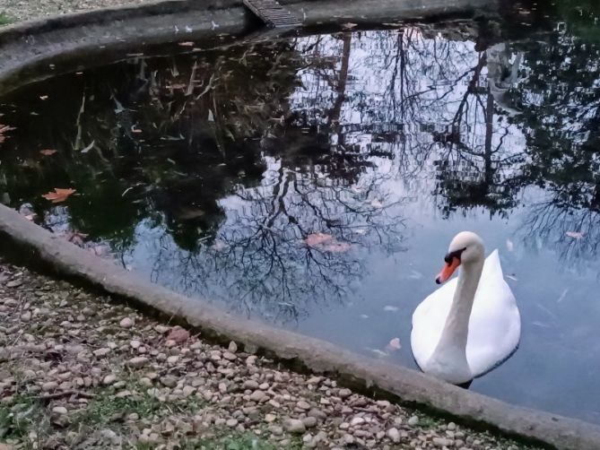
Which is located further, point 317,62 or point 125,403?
point 317,62

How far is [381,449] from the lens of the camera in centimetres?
303

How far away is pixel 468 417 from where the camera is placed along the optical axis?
3.18 metres

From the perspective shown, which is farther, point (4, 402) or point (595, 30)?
point (595, 30)

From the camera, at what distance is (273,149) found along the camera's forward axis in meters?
6.88

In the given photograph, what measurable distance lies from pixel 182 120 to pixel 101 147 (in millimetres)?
977

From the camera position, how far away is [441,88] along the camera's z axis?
28.8 feet

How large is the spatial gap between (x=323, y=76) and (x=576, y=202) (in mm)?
3972

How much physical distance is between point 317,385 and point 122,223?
2.79 metres

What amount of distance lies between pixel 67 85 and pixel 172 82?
1.22 m

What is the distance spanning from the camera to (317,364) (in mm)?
3508

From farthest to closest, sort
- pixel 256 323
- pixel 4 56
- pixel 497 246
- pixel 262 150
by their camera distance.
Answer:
pixel 4 56, pixel 262 150, pixel 497 246, pixel 256 323

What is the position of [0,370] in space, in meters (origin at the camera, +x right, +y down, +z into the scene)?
(-1.42, 0.69, 3.35)

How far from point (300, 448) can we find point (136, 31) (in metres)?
8.42

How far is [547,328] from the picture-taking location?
14.7 feet

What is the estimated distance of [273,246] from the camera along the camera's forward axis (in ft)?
17.4

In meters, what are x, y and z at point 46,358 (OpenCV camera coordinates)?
(-1.25, 0.66, 3.49)

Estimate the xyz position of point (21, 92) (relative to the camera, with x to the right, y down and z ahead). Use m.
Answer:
(-3.17, -1.50, 8.03)

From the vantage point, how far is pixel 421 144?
281 inches

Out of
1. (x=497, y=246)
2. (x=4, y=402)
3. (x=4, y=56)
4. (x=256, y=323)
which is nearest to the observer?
(x=4, y=402)

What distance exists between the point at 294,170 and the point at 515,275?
2.30 metres

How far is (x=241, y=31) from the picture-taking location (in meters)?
10.9

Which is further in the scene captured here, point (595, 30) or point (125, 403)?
point (595, 30)
